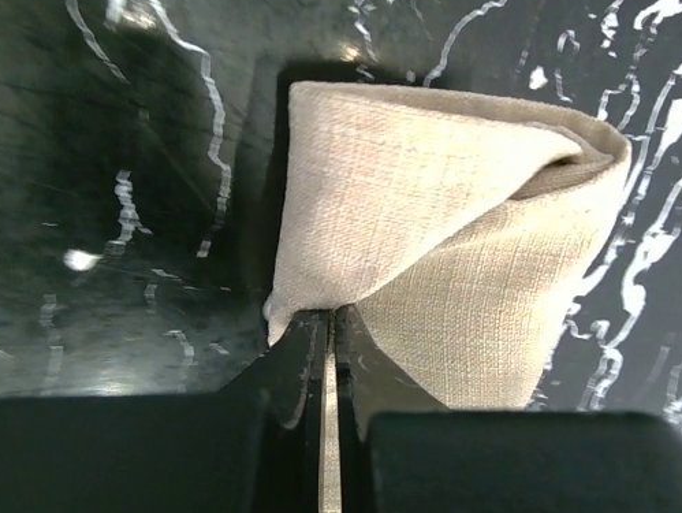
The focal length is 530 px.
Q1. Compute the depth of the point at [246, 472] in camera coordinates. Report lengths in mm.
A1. 35

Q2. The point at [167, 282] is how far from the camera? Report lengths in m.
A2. 0.135

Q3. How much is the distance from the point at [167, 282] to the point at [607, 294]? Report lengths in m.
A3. 0.191

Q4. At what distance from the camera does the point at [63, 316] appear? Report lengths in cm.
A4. 12.7

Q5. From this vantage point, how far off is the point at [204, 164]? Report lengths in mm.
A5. 125

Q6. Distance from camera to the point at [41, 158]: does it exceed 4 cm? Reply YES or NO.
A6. YES

